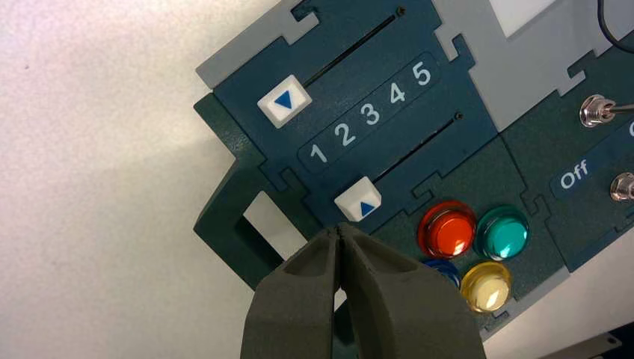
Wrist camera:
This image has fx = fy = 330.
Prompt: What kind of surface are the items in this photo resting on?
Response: A plain, pale, smooth surface

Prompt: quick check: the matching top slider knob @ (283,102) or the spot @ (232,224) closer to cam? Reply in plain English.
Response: the matching top slider knob

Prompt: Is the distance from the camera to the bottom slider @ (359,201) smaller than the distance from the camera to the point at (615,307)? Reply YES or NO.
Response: YES.

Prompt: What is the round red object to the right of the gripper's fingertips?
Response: A red push button

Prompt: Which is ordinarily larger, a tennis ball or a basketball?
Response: A basketball is ordinarily larger than a tennis ball.

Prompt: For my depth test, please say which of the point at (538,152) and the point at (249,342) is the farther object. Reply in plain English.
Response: The point at (538,152) is the farther one.

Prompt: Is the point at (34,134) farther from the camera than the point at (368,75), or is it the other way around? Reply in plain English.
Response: The point at (34,134), it's more distant.

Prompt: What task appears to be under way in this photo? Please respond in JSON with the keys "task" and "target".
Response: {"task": "operating a control on a panel", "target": "apparently the lower slider knob"}

